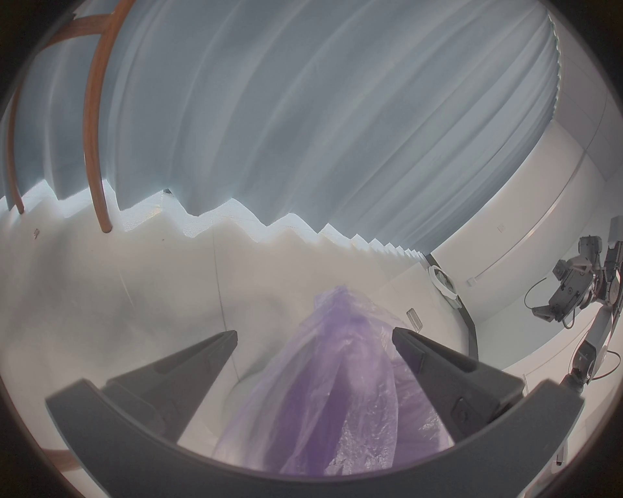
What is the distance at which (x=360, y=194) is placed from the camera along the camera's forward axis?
0.59 metres

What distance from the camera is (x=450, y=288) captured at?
142.0cm

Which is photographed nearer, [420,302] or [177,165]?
[177,165]

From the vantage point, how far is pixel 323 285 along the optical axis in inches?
21.02

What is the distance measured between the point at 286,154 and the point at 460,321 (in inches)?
78.82

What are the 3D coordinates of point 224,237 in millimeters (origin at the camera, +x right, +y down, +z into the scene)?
(-233, -31, 419)

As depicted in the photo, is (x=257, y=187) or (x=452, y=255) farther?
(x=452, y=255)

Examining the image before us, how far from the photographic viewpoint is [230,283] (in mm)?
353

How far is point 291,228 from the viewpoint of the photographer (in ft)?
2.04

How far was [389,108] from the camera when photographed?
14.55 inches

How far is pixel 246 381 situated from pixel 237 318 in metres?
0.12

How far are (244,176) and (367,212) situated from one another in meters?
0.52

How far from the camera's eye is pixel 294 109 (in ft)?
1.06

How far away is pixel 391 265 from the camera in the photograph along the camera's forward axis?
99.5 cm

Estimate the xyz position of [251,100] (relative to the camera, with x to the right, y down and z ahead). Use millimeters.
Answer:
(-116, -286, 247)

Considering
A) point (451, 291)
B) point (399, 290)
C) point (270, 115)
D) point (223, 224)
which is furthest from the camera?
point (451, 291)

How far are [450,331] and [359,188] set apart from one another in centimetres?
126.5

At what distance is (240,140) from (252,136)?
0.084 feet

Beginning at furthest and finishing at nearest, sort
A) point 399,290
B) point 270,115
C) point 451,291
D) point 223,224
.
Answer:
point 451,291 → point 399,290 → point 223,224 → point 270,115

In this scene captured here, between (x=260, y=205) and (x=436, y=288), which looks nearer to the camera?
(x=260, y=205)

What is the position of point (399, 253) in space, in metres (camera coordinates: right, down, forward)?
(0.694, 0.029, 1.248)

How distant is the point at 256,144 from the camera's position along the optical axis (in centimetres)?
33.6

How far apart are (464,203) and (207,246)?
5.545 ft
